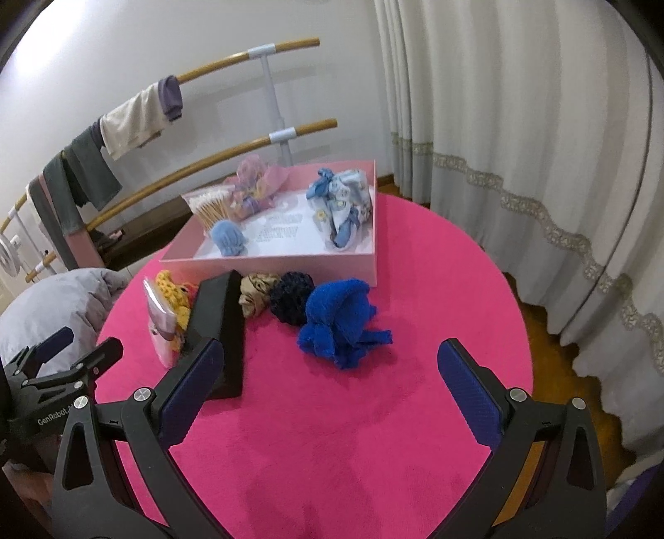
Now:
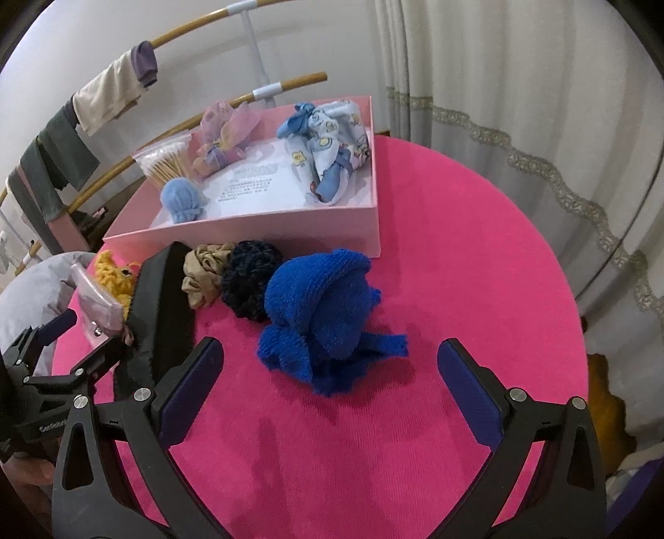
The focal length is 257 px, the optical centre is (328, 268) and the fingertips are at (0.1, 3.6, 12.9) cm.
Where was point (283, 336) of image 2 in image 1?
[317, 329]
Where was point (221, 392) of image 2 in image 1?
[269, 372]
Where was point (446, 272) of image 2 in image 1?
[422, 297]
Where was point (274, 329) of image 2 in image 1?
[310, 325]
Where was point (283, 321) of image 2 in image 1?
[317, 319]
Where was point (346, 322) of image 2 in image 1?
[355, 320]
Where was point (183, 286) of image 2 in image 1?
[240, 301]
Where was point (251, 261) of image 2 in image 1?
[296, 284]
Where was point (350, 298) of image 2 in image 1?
[358, 306]
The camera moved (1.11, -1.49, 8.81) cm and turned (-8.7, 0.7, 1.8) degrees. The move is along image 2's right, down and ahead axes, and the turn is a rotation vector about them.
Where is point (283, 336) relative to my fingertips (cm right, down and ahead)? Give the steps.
Match in image 1: (317, 329)
Lens distortion: small
Corrected for the turn = (317, 329) rotated by (8.7, -0.7, -1.8) degrees = (315, 289)
Disparity in y = 289 − 336 = -47 px
Pixels from centre = 289 − 268 = 21 px
Depth = (focal length × move down − pixels from centre × move ahead) ÷ disparity = (257 × (-1.49) − 21 × 8.81) ÷ (-47) = (-382.93 − 185.01) ÷ (-47) = -567.94 ÷ (-47) = 12.1 cm
Right of the camera = (x − centre x) × depth ÷ focal length = (283 − 328) × 12.1 ÷ 257 = -2.1 cm
Down from the camera = (y − centre y) × depth ÷ focal length = (336 − 268) × 12.1 ÷ 257 = 3.2 cm
From the fingertips = (right, down, depth) − fingertips = (-2.1, 3.2, 12.1) − (0.1, 3.6, 12.9) = (-2.2, -0.4, -0.8) cm
Between the fingers? maybe
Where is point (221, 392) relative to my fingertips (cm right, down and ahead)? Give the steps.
Match in image 1: (269, 372)
Lens distortion: too large to triangulate
Depth ≈ 13.8 cm
Right of the camera ≈ -6.7 cm
Down from the camera ≈ 7.8 cm
From the fingertips = (right, down, depth) − fingertips = (-6.7, 7.8, 13.8) − (0.1, 3.6, 12.9) = (-6.8, 4.2, 0.9) cm
Between the fingers? no
